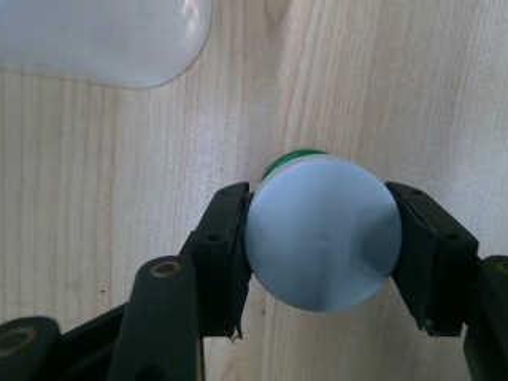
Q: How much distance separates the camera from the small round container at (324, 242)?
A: 8.5 centimetres
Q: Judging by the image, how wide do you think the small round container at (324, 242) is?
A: 3.9 centimetres
